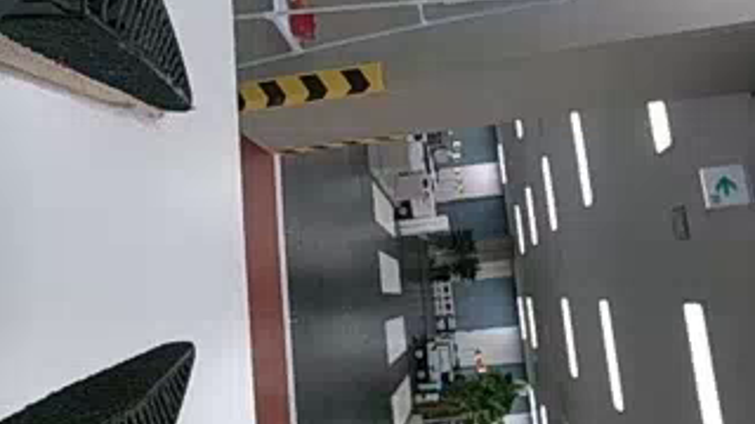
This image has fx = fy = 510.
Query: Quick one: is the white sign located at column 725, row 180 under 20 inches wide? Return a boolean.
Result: true
